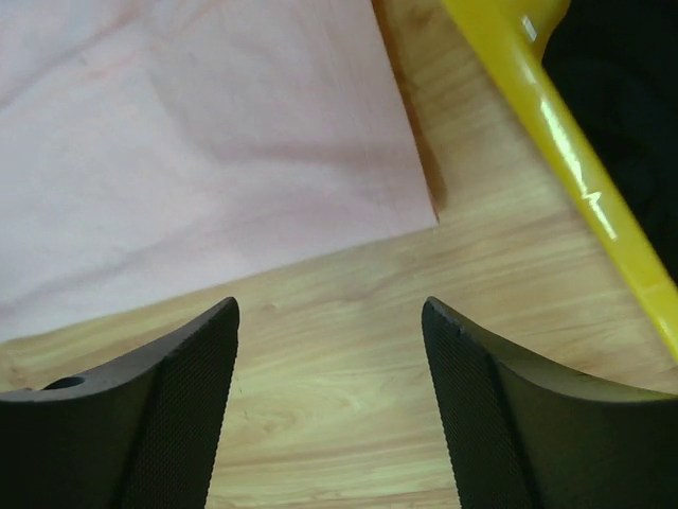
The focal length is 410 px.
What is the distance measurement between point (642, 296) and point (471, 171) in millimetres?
88

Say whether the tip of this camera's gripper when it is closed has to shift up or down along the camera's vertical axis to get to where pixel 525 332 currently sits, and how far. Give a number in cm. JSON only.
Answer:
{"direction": "down", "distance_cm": 2.5}

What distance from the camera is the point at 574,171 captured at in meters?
0.134

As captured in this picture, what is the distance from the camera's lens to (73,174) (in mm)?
252

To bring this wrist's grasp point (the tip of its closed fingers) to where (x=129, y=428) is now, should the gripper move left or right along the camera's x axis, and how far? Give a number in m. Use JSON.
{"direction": "left", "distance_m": 0.034}

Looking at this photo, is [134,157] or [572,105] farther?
[134,157]

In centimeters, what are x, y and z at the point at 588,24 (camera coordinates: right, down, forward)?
(8.6, -7.7, 13.6)

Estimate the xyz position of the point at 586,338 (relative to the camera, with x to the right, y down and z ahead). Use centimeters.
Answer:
(14.0, 4.8, 22.5)

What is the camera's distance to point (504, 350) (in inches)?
3.73

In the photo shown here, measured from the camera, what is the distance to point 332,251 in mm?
236

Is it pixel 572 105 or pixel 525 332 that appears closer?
pixel 572 105

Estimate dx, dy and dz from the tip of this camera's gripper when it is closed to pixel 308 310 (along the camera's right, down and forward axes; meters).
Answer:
(-0.015, 0.016, 0.110)

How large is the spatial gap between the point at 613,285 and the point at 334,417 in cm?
19.9

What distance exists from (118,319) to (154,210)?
0.345ft

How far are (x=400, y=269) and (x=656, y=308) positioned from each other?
116mm

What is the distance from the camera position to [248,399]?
0.311m

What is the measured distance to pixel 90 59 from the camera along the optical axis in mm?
215

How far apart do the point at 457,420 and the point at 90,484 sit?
0.282ft

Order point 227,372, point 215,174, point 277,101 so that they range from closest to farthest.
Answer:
point 227,372
point 277,101
point 215,174

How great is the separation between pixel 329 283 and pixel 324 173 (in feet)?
0.221

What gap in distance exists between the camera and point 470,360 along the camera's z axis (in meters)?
0.098

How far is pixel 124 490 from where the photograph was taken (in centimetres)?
7.2

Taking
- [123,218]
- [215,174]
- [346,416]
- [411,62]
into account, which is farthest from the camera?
[346,416]

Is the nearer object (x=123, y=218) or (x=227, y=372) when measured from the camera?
(x=227, y=372)

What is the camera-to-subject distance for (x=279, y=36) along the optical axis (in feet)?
0.623

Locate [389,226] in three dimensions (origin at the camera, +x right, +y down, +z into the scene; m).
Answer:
(0.029, -0.014, 0.221)

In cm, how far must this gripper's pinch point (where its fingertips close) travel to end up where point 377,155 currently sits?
9.1
